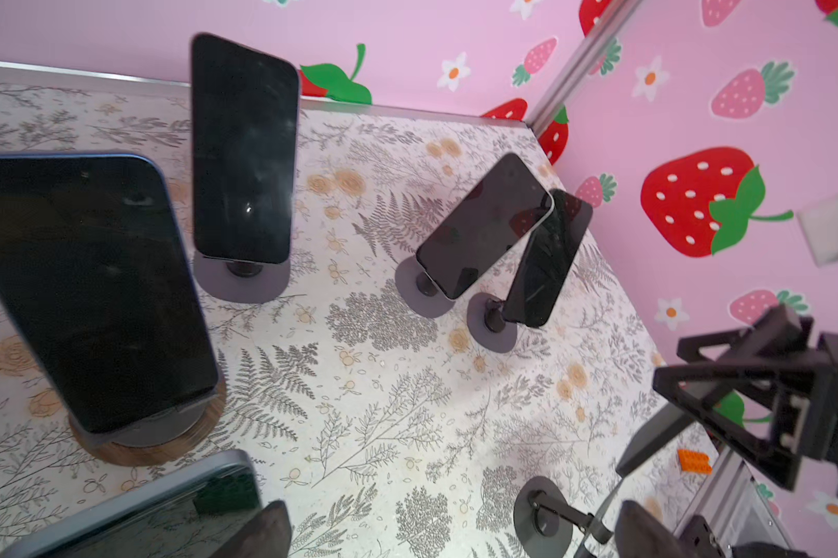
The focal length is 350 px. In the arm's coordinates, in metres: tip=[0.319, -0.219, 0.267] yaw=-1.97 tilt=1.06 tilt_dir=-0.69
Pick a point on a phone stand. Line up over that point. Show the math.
Phone stand: pixel (426, 301)
Where the gripper would land: (312, 533)
Error right in the image ≈ 0.092 m
Error up in the image ≈ 0.238 m
Image right, in the arm's axes = (cos(yaw), sin(yaw)) = (cos(-1.97), sin(-1.97)) = (-0.389, -0.921)
Image up, in the arm's axes = (-sin(yaw), cos(yaw)) = (0.921, -0.389)
Move = error right × image right + error up × image up = 0.092 × (-0.389, -0.921) + 0.238 × (0.921, -0.389) = (0.183, -0.177) m
Goal = tip + move = (0.319, -0.219) + (0.183, -0.177) = (0.502, -0.396) m
Length of the move = √(0.183² + (-0.177)²) = 0.255 m
Lined up already (within 0.02 m)? 0.255 ≥ 0.02, so no
